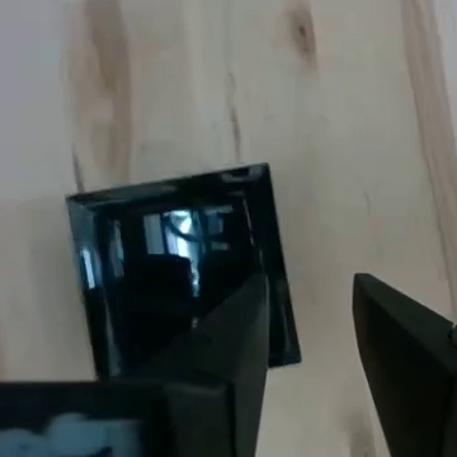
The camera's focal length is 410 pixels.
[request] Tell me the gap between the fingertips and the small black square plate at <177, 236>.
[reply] Close to 4.9 cm.
